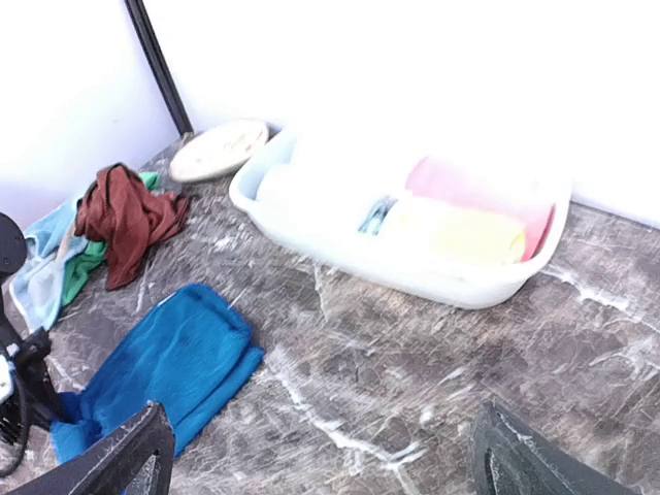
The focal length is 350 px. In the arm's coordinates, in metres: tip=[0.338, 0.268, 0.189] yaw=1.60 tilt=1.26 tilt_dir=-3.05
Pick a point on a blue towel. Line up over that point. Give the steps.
Blue towel: at (189, 356)
Spot straight below the gripper: (367, 493)
Gap right in the image: about -0.168 m
Gap up in the image: about 0.130 m
Image right, in the arm's axes = (cos(yaw), sin(yaw)) = (cos(1.60), sin(1.60)) = (-0.029, 1.000)
Image up, in the arm's axes = (-sin(yaw), cos(yaw)) = (-1.000, -0.029)
Move = gap right * image right + gap up * image up = -0.168 * (-0.029, 1.000) + 0.130 * (-1.000, -0.029) = (-0.125, -0.172) m
Goal = tip + move = (0.338, 0.268) + (-0.125, -0.172) = (0.213, 0.096) m
Length of the move = sqrt((-0.125)^2 + (-0.172)^2) = 0.213 m
Lined up before the move (within 0.02 m)? 0.213 >= 0.02, so no
